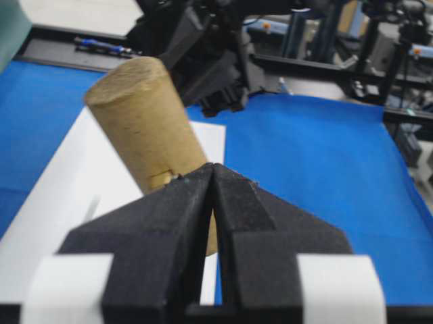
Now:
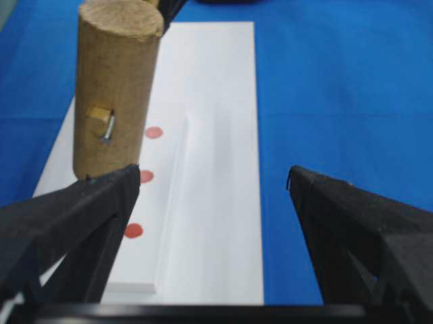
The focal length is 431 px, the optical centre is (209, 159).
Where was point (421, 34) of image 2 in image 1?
[374, 160]
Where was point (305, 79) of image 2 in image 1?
[267, 187]
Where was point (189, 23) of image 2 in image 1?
hidden
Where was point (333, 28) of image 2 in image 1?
[297, 143]
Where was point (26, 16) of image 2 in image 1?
[8, 86]
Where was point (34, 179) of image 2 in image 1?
out of view
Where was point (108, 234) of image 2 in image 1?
on the gripper
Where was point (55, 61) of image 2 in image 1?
[30, 133]
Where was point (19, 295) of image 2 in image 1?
on the gripper
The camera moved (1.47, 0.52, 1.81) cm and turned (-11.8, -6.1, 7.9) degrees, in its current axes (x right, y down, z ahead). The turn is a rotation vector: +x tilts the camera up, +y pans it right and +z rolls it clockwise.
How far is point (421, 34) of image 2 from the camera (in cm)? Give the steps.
Match in image 1: (374, 160)
Lens distortion: small
Corrected for the turn = (374, 160) rotated by (11.8, 6.1, -7.9) degrees = (427, 40)
Shift in x = 427 - 421 = 6 px, too small to triangulate
Depth: about 61.8 cm
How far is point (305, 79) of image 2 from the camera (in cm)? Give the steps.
Match in image 1: (267, 187)
Lens distortion: small
Corrected for the turn = (267, 187) rotated by (11.8, 6.1, -7.9) degrees = (313, 86)
Shift in x = 313 - 305 = 8 px, too small to triangulate
Depth: about 55.6 cm
